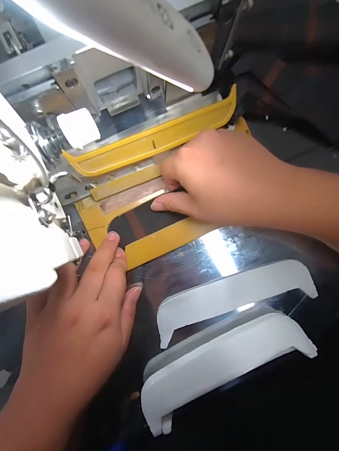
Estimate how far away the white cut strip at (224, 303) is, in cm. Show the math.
Edges: (157, 325), (310, 273)
True size: about 19.7 cm
Apparent size = sqrt((310 - 157)^2 + (325 - 273)^2) = 162 px
Focal length: about 220 px
Distance = focal length * true size / apparent size = 220 * 19.7 / 162 = 26.8 cm
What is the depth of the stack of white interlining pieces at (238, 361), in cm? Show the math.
Edges: (141, 406), (298, 324)
True size: about 20.2 cm
Apparent size = sqrt((298 - 141)^2 + (406 - 324)^2) = 177 px
Distance = focal length * true size / apparent size = 220 * 20.2 / 177 = 25.1 cm
